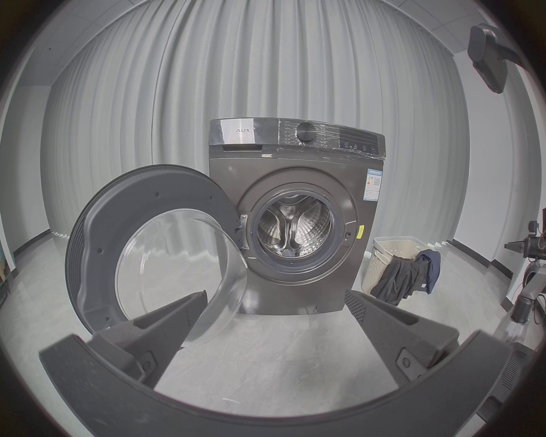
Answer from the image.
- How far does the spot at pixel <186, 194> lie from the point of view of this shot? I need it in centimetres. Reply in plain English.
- Approximately 26.8 centimetres.
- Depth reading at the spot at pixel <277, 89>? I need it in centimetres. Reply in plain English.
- 79.5 centimetres or so.
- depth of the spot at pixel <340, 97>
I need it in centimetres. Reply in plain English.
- Its depth is about 80.3 centimetres.
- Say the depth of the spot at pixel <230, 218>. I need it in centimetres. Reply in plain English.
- I'd say 40.7 centimetres.
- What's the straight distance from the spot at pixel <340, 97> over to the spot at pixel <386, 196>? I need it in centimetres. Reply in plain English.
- I'd say 84.2 centimetres.
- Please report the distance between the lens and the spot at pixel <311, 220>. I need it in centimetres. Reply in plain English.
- That's 58.1 centimetres.
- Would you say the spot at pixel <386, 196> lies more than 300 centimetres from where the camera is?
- No.
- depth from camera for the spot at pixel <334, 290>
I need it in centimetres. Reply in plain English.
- Around 60.0 centimetres.
